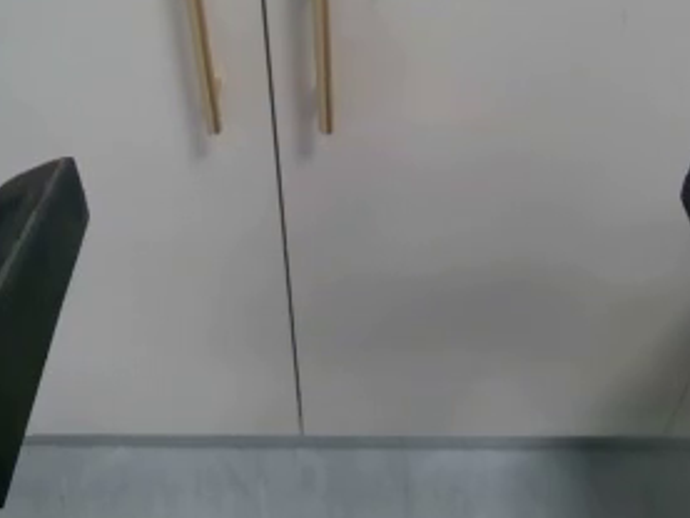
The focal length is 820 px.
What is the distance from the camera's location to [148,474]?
109.1cm

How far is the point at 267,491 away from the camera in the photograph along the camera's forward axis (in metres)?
1.074

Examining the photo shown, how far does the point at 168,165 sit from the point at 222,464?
0.566 meters

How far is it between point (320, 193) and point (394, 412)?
363 mm

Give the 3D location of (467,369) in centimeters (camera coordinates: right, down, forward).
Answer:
(13.0, 11.8, 88.4)

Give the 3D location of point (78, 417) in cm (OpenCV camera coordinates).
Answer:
(-31.0, 18.2, 94.3)

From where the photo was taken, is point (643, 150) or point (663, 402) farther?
point (663, 402)

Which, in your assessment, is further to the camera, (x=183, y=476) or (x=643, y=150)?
(x=183, y=476)

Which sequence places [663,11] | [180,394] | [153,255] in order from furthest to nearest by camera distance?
[180,394], [153,255], [663,11]

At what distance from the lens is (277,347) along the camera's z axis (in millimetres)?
851

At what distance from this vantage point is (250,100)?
1.998ft

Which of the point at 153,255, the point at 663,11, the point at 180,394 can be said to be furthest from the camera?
the point at 180,394

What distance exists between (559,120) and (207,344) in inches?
16.73

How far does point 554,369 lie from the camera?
88.8cm

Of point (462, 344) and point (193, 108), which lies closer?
point (193, 108)

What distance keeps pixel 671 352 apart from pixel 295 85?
1.691 ft

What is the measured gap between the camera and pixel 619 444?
1.103 meters

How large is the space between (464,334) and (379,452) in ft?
1.103

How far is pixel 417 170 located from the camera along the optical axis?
66.4cm

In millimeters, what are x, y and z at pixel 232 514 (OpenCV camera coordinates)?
(-145, 326, 1054)

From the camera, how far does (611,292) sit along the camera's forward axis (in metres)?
0.787

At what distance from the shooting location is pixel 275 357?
2.832ft

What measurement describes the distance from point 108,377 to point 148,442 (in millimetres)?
259
